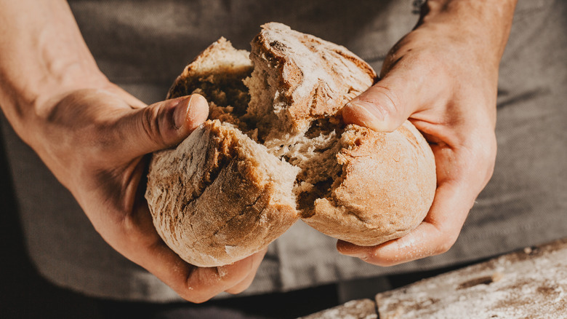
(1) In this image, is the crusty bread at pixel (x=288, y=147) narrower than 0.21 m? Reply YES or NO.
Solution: YES
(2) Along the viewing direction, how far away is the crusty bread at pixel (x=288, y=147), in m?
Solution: ~0.274 m
